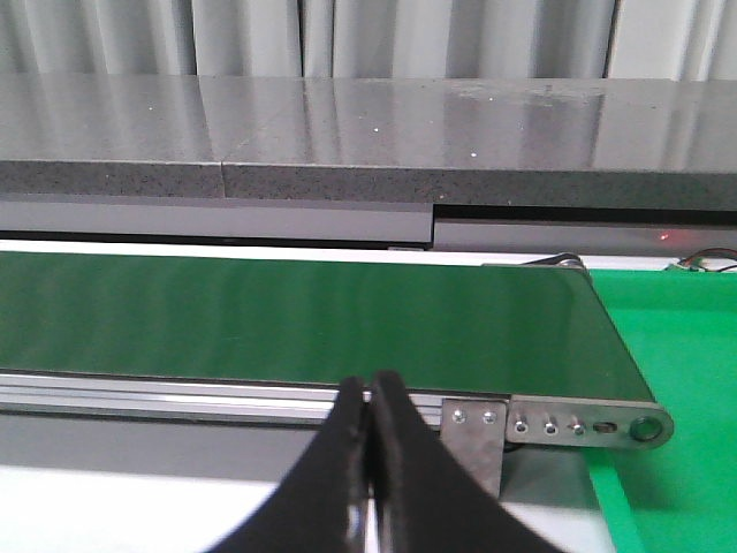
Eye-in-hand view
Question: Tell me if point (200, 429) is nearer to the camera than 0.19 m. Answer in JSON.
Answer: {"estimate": false}

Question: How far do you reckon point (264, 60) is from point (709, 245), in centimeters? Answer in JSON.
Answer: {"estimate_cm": 93.7}

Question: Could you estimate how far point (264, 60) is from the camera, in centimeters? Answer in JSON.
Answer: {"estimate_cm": 121.2}

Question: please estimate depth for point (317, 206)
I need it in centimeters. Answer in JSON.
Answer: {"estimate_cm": 61.0}

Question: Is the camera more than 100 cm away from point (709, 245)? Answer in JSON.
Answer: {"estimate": false}

